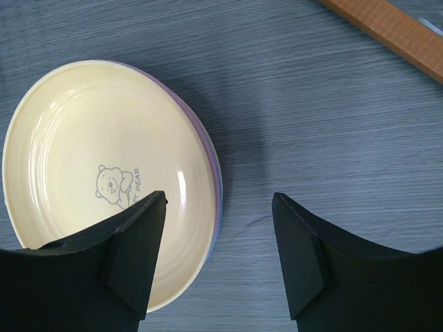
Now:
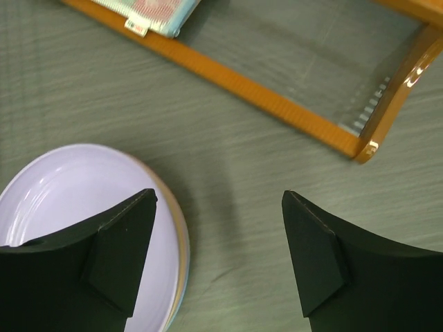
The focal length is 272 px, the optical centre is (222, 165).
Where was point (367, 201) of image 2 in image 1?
out of view
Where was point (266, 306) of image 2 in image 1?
hidden
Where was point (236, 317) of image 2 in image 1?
[267, 262]
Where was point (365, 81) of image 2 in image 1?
out of view
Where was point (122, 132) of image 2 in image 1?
[144, 42]
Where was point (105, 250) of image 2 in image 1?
on the gripper
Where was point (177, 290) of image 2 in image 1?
[209, 243]
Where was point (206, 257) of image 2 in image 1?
[241, 201]
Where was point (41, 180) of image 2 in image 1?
[52, 103]
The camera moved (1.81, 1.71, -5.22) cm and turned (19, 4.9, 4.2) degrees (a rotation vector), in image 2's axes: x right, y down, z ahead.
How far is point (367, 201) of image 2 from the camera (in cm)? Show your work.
Match in image 1: out of view, so can't triangulate
Depth by eye ~ 27.4 cm
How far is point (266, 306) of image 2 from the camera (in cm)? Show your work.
Match in image 1: hidden, so can't triangulate
Depth by eye ~ 26.5 cm
